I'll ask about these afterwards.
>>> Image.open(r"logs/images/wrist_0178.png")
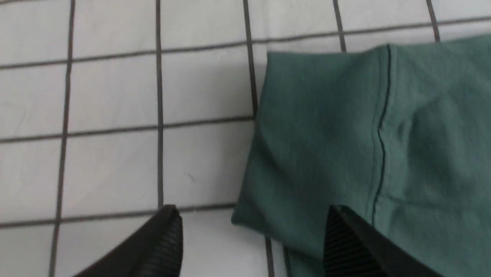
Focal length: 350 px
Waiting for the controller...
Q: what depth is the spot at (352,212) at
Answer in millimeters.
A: 107 millimetres
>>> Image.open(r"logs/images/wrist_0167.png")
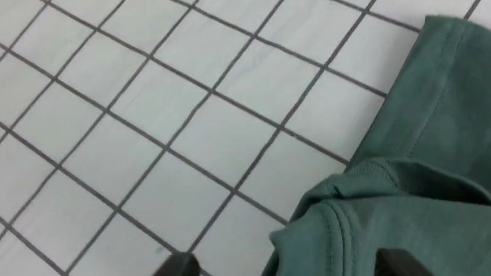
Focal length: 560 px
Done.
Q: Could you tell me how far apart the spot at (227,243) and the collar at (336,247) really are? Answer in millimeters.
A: 59 millimetres
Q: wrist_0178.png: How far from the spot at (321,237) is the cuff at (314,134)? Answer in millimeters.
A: 47 millimetres
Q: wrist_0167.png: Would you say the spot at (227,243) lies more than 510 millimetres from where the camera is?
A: no
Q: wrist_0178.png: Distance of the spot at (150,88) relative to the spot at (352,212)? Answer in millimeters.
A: 124 millimetres
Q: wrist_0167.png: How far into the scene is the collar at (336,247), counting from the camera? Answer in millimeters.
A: 253 millimetres
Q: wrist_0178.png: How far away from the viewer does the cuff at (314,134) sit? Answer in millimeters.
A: 168 millimetres
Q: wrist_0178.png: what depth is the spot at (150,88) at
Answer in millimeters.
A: 183 millimetres
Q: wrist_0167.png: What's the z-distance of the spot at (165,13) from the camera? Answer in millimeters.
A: 384 millimetres
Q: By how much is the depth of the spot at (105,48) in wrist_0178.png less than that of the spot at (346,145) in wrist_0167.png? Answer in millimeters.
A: 94 millimetres
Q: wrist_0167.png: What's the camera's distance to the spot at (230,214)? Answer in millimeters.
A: 292 millimetres
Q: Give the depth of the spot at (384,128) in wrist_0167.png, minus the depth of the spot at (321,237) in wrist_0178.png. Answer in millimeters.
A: 120 millimetres
